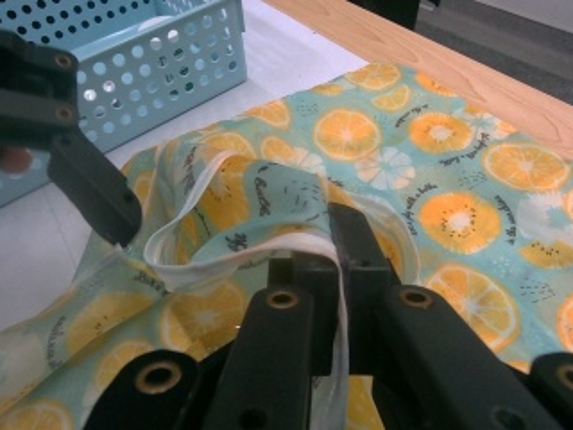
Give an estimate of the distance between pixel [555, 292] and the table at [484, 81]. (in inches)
9.1 in
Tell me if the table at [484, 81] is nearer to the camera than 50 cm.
yep
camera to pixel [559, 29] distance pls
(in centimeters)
134.3 cm
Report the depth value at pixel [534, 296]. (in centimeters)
21.2 cm
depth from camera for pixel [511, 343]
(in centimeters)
20.0 cm
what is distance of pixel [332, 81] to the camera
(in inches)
13.1 in
